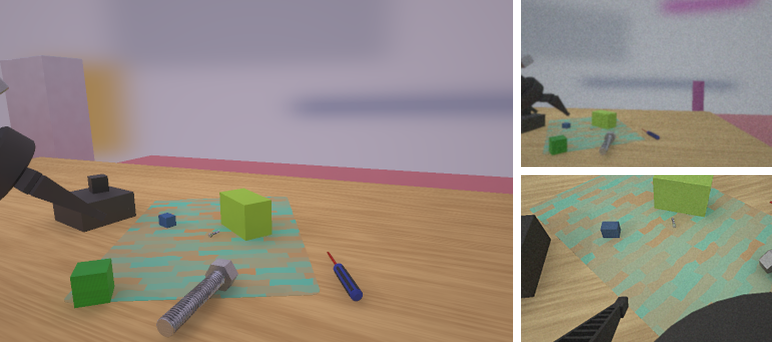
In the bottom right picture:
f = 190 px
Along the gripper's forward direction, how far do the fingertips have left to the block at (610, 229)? ~0.176 m
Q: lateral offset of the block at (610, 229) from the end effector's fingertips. 0.114 m left
